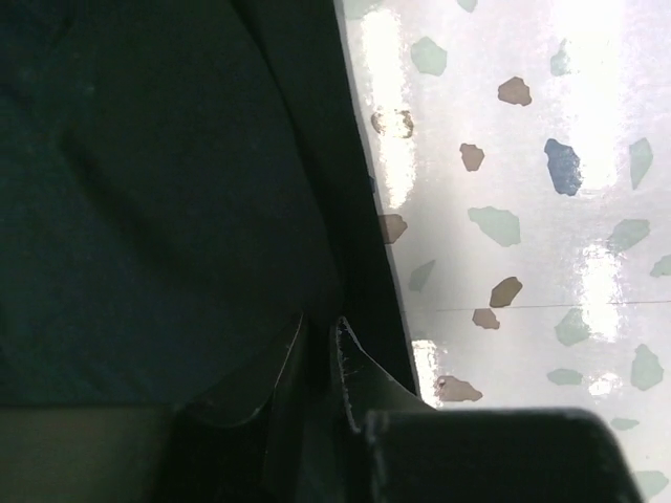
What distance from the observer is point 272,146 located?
0.16 metres

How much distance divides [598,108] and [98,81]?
19.4cm

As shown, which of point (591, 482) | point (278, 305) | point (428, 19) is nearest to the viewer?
point (591, 482)

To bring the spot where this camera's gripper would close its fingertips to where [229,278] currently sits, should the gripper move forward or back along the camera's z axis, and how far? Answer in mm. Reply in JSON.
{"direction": "forward", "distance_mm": 28}

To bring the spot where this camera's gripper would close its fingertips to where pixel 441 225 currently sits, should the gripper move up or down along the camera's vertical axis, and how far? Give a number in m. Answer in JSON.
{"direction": "up", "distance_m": 0.035}

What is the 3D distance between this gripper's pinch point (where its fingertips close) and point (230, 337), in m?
0.06

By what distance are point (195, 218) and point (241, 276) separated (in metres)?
0.03

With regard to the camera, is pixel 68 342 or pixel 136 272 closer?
pixel 136 272

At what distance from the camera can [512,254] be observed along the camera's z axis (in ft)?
0.48

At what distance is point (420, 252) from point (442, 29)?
77 millimetres

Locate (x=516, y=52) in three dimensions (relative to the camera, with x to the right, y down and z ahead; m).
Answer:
(0.057, -0.066, 0.131)

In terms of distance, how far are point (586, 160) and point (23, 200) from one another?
251 mm

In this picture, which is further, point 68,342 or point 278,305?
point 68,342

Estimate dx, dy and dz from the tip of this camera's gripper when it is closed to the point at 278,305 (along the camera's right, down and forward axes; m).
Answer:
(-0.019, -0.003, 0.026)

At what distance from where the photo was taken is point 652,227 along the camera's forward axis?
5.15 inches

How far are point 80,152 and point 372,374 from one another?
0.17 m

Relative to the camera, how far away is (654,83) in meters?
0.12

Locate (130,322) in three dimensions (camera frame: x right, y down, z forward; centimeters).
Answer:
(-10.4, 3.3, 19.9)

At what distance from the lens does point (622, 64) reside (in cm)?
12.4

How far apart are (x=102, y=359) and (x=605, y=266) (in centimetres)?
23.2

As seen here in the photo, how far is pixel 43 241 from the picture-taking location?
0.21 metres

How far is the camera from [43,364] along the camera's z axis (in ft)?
0.74

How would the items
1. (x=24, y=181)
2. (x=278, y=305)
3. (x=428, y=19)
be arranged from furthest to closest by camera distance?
(x=24, y=181) → (x=278, y=305) → (x=428, y=19)

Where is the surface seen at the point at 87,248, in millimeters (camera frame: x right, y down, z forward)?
(-125, -3, 198)

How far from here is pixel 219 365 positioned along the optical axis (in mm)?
190

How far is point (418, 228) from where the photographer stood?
0.15 meters

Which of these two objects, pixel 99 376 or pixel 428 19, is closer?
pixel 428 19
